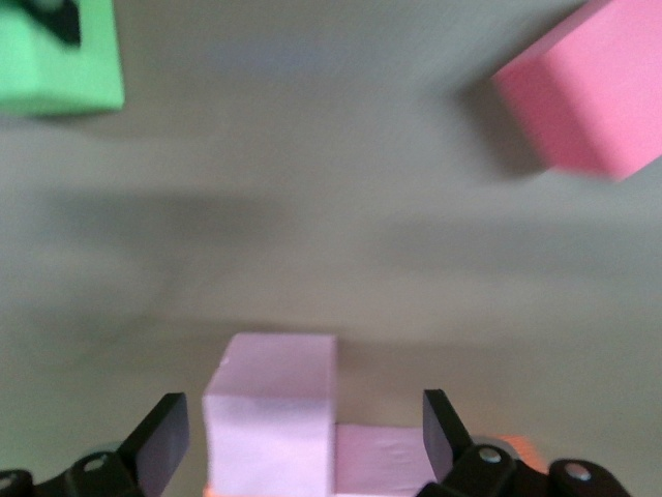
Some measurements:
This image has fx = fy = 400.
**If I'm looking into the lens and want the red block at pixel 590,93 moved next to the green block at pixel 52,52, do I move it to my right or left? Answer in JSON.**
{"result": "right"}

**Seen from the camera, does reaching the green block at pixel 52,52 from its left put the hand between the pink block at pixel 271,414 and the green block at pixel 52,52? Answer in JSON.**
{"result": "no"}

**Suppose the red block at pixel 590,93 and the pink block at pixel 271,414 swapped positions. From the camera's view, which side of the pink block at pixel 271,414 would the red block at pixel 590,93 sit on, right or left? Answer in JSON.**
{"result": "left"}

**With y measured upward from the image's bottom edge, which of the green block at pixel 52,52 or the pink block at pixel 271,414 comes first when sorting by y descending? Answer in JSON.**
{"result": "the green block"}

